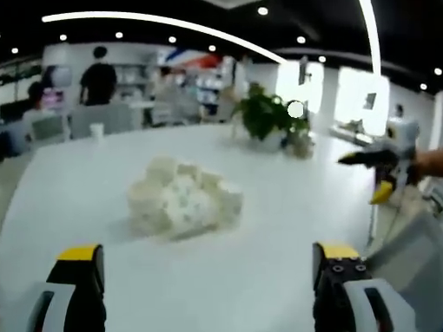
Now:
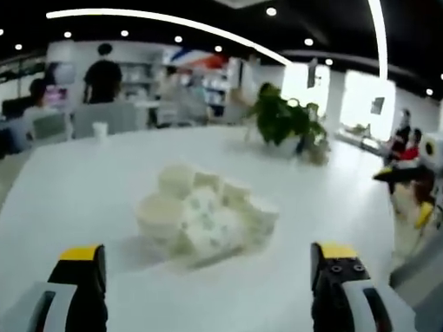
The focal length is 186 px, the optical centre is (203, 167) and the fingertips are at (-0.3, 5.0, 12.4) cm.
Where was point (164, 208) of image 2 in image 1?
[149, 191]
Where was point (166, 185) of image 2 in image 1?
[152, 174]
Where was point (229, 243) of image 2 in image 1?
[201, 219]
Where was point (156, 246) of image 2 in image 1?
[143, 223]
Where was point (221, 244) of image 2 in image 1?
[192, 219]
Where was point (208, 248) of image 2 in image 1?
[184, 223]
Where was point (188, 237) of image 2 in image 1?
[168, 214]
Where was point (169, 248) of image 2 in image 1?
[153, 224]
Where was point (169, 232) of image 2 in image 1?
[151, 209]
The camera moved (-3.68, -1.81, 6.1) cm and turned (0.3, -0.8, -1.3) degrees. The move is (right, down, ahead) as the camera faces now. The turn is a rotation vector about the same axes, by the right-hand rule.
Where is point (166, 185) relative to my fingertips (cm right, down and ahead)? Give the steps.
In image 1: (152, 174)
Lens distortion: too large to triangulate
Depth ≈ 34.5 cm
Right of the camera ≈ -7.1 cm
Down from the camera ≈ 3.5 cm
Offset = (right, down, depth) − fingertips = (-7.1, 3.5, 34.5) − (-0.3, 5.0, 12.4) = (-6.8, -1.5, 22.1) cm
Between the fingers? no
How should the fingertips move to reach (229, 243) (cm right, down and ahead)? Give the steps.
In image 1: (201, 219)
Lens distortion: small
With the camera's turn undone = (201, 219) rotated by (-0.3, 0.8, 1.3) degrees = (202, 220)
Shift in x = 202 − 229 = -27 px
Pixels from centre = 202 − 203 = -1 px
Depth = (focal length × move right − pixels from centre × move ahead) / shift = (186 × (-3.68) − (-1) × 6.1) / (-27) = (-684.48 − (-6.1)) / (-27) = -678.38 / (-27) = 25.1 cm
Right of the camera ≈ 3.8 cm
Down from the camera ≈ 11.0 cm
Offset = (right, down, depth) − fingertips = (3.8, 11.0, 25.1) − (-0.3, 5.0, 12.4) = (4.1, 6.0, 12.7) cm
Between the fingers? no
